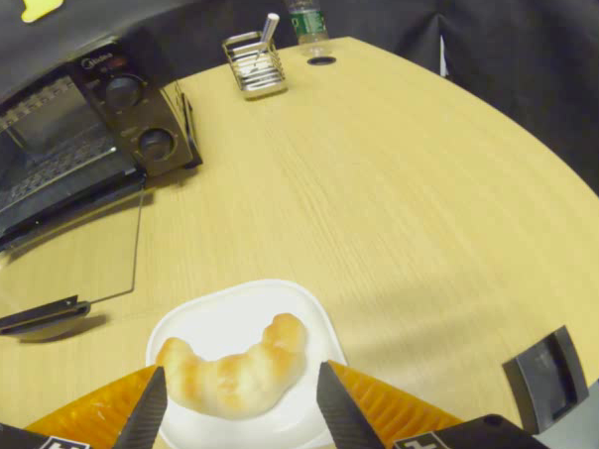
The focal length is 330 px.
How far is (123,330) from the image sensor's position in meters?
0.218

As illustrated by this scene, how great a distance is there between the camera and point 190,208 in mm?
306

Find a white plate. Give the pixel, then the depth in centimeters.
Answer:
[242,433], 15.4 centimeters

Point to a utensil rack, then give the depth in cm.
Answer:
(255,64), 43.9 cm

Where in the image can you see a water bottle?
[302, 9]

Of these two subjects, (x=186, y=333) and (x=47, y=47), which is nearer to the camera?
(x=186, y=333)

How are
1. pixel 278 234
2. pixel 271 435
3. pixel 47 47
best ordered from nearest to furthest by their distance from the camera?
pixel 271 435
pixel 278 234
pixel 47 47

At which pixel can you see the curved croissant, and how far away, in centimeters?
(233,373), 16.7 centimeters

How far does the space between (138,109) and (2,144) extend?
1.013 feet

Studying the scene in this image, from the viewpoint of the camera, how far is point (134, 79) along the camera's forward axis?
237 millimetres

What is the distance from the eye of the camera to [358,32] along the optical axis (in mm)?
747

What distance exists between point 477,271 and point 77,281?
0.365 m

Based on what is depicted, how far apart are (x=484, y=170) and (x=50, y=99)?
0.446 metres

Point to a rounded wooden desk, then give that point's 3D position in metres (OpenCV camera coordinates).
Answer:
[393, 210], at (0.082, -0.014, 0.267)

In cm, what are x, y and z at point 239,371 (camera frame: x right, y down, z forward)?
(-3.3, 10.0, 16.9)

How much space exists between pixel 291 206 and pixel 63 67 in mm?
262

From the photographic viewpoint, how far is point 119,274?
0.851 ft

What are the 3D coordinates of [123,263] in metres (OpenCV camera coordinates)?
(-0.168, 0.041, 0.268)

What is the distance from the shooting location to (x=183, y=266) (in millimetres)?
257

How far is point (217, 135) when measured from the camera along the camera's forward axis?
39.6 cm

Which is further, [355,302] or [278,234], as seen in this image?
[278,234]

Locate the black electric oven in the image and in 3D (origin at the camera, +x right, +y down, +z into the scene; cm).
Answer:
(51,147), at (-39.7, -15.9, 39.0)

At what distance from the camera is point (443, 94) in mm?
391
